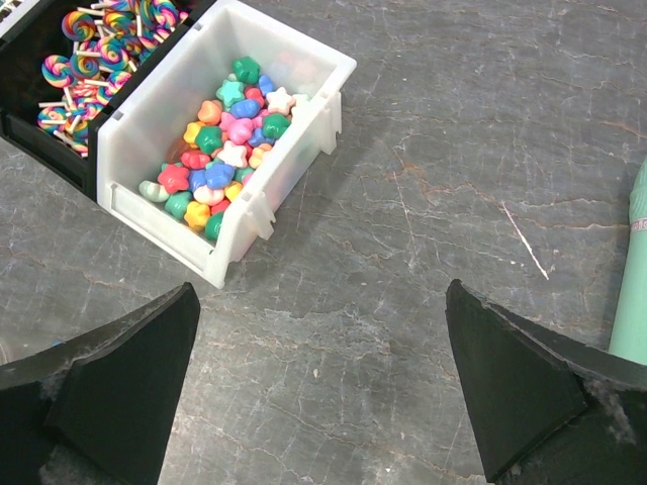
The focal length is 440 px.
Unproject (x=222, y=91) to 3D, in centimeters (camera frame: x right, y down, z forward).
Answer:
(-8.2, -12.4, 35.8)

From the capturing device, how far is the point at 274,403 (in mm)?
309

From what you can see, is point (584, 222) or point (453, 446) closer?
point (453, 446)

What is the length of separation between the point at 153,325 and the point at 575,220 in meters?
0.334

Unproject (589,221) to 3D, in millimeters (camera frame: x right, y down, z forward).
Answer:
(208, -16, 338)

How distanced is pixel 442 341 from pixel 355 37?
0.283 metres

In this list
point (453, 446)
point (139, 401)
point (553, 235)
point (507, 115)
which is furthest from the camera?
point (507, 115)

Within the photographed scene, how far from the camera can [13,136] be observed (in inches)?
14.04

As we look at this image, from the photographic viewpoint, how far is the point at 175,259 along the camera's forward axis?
1.142 feet

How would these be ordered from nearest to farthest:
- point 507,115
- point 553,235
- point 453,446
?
point 453,446 < point 553,235 < point 507,115

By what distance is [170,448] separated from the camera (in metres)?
0.304

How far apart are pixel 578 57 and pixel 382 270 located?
266 millimetres

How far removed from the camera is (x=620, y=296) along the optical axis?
30.2 cm

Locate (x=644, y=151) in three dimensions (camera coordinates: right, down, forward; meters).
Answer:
(0.263, -0.075, 0.354)

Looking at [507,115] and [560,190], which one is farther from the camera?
[507,115]

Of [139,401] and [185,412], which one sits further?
[185,412]

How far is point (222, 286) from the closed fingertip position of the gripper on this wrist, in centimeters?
17.8

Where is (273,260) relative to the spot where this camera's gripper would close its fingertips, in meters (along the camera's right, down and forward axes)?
(-0.038, -0.003, 0.193)

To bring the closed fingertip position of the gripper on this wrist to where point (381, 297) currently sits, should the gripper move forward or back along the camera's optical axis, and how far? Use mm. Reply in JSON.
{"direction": "forward", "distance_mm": 179}

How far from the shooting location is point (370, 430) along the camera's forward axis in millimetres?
300

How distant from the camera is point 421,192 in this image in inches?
13.92

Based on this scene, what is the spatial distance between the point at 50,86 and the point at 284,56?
8.03 inches

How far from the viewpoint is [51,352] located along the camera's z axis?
89mm

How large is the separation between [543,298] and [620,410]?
287mm

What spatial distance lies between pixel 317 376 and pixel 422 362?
0.247 ft

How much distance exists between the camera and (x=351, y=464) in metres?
0.294

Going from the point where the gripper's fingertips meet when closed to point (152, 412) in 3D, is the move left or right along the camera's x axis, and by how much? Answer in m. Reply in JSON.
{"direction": "left", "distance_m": 0.042}
